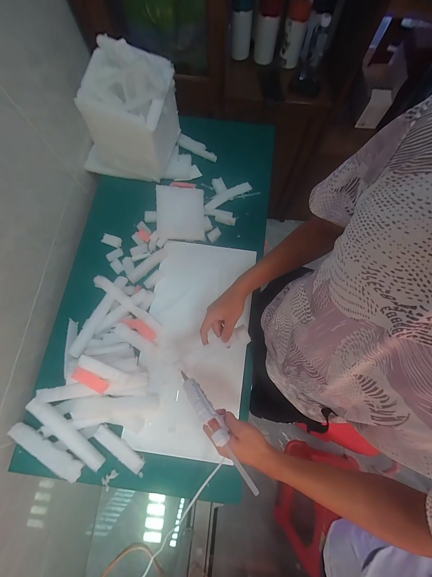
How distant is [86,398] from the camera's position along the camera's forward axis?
23.91 inches

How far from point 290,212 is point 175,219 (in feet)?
3.37

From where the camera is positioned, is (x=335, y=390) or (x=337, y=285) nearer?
(x=337, y=285)

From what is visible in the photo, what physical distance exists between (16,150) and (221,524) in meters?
1.74

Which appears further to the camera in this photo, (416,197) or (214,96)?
(214,96)

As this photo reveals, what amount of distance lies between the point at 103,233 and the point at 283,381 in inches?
27.12

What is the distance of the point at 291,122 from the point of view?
96.1cm

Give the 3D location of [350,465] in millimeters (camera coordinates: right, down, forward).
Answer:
(662, 870, 1154)

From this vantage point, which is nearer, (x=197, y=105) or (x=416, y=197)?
(x=416, y=197)

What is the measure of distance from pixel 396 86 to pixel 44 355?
5.199 ft

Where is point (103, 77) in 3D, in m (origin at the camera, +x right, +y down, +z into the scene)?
(-0.285, -0.536, 0.625)

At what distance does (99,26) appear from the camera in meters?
0.76

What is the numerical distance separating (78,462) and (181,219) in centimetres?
71.7

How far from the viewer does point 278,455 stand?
39.2 centimetres

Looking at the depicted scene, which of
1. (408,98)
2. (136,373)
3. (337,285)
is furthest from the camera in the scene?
(408,98)

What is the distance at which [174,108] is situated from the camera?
2.451 ft

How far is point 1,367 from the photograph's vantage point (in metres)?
0.63

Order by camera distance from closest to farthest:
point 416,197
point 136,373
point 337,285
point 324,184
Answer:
1. point 416,197
2. point 337,285
3. point 324,184
4. point 136,373

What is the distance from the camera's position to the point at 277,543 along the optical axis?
1203 millimetres

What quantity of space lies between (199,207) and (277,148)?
22.60 inches

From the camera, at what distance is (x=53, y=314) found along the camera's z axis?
0.74 meters

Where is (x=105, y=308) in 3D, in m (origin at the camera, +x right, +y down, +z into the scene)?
(-0.312, 0.056, 0.695)

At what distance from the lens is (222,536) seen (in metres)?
1.21
